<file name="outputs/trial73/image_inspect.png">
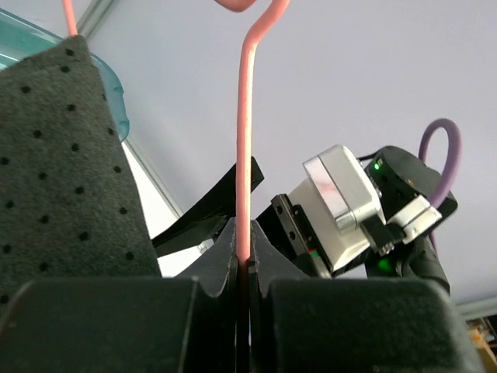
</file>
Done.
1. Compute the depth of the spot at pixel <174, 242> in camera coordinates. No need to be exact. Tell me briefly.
About 23 cm from the camera.
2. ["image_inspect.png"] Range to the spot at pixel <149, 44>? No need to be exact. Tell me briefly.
I'd estimate 73 cm.
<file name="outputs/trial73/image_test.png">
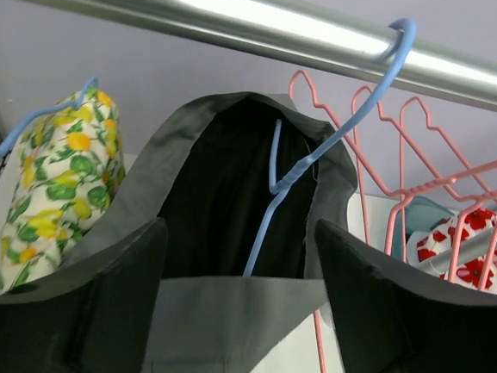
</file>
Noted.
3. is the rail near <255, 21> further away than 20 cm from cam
No
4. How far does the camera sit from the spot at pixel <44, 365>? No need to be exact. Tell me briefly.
Roughly 6 cm.
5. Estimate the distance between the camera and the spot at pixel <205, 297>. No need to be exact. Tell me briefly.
17 cm, roughly.
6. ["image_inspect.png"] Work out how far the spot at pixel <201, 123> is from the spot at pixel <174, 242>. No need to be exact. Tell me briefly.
Around 56 cm.
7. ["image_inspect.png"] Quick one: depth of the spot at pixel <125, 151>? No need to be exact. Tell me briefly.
That's 76 cm.
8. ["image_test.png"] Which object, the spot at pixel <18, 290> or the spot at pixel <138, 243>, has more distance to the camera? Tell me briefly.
The spot at pixel <138, 243>.
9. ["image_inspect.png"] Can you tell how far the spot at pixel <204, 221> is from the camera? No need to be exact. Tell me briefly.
Approximately 23 cm.
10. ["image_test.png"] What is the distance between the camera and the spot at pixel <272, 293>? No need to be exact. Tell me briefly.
Depth: 17 cm.
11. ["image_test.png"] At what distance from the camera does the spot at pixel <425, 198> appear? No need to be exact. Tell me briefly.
Estimated at 82 cm.
